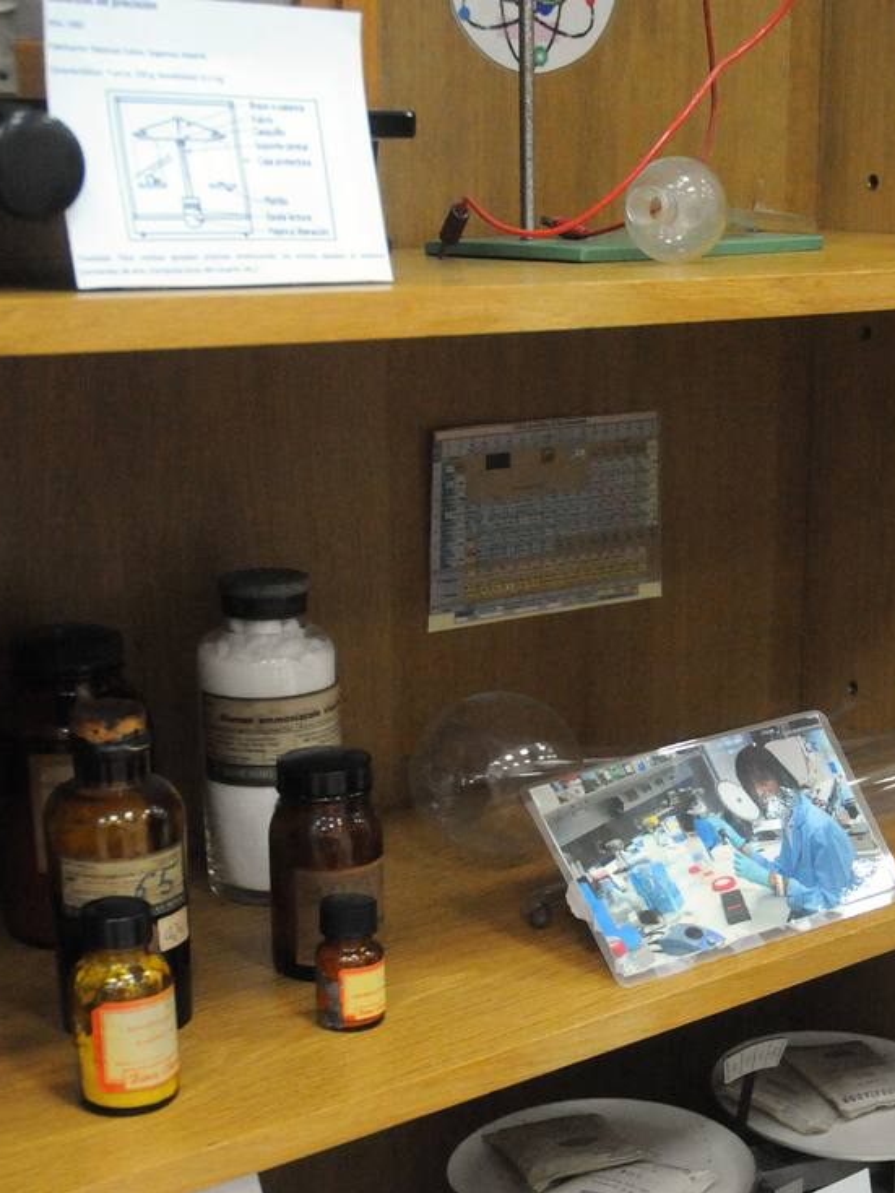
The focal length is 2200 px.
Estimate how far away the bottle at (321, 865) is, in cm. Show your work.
Edge pixels: (306, 748), (311, 981)
Physical size: about 11.8 cm
Apparent size = sqrt((311 - 306)^2 + (981 - 748)^2) = 233 px
Depth = focal length * physical size / apparent size = 2200 * 11.8 / 233 = 111.4 cm
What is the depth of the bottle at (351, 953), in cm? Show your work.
Edge pixels: (351, 892), (351, 1032)
Physical size: about 6.6 cm
Apparent size = 1032 - 892 = 140 px
Depth = focal length * physical size / apparent size = 2200 * 6.6 / 140 = 103.7 cm
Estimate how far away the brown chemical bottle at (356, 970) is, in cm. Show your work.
Edge pixels: (351, 891), (351, 1032)
Physical size: about 6.7 cm
Apparent size = 1032 - 891 = 141 px
Depth = focal length * physical size / apparent size = 2200 * 6.7 / 141 = 104.5 cm
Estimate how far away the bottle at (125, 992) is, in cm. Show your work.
Edge pixels: (118, 896), (129, 1115)
Physical size: about 9.5 cm
Apparent size = sqrt((129 - 118)^2 + (1115 - 896)^2) = 219 px
Depth = focal length * physical size / apparent size = 2200 * 9.5 / 219 = 95.4 cm
